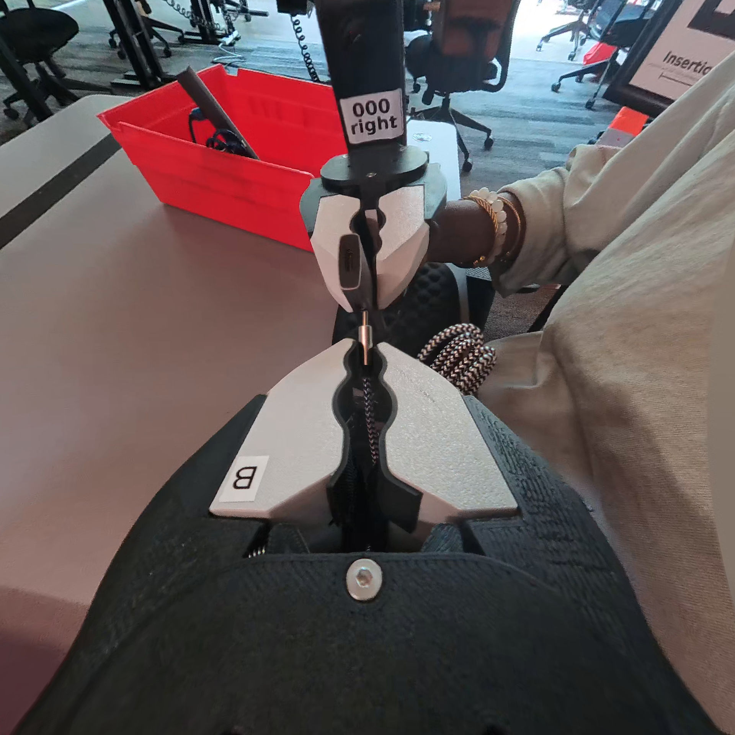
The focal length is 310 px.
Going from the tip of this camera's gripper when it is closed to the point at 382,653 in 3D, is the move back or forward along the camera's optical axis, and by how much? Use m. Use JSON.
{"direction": "back", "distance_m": 0.102}

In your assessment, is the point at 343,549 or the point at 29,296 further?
the point at 29,296

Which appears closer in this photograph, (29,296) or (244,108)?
(29,296)

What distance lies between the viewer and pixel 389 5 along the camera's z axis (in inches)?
6.16

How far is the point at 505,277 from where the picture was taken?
0.34m

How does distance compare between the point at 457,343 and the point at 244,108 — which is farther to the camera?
the point at 244,108

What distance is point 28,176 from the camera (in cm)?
46.2

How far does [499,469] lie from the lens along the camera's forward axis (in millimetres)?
71

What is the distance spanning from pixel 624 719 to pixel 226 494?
7.0 cm

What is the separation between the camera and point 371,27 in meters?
0.16

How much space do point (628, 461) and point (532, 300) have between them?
4.502 feet

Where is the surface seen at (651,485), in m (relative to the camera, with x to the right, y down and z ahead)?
(0.146, 0.061, 0.159)

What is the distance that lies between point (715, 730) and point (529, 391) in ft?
0.78

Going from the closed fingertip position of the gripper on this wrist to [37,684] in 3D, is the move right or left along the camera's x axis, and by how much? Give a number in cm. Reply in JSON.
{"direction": "left", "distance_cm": 18.7}

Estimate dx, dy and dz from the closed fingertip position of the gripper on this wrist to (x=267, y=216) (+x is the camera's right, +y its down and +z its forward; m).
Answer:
(-0.117, -0.168, 0.219)

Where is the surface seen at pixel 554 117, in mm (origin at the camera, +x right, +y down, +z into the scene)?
(1462, -1953, 2411)

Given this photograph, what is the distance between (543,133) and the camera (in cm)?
225.9

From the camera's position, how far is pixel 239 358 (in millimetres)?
299

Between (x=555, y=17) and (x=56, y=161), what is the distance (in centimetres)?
553.8

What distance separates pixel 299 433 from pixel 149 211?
1.637ft

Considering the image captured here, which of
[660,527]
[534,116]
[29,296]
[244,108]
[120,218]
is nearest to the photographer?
[660,527]

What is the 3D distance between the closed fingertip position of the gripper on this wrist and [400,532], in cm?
13.4

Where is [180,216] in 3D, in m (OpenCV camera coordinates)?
(-0.254, -0.205, 0.419)

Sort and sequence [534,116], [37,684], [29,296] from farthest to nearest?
[534,116] → [29,296] → [37,684]

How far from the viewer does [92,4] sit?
3.62 meters

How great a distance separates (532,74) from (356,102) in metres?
4.08

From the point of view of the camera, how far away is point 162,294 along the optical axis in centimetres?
34.1
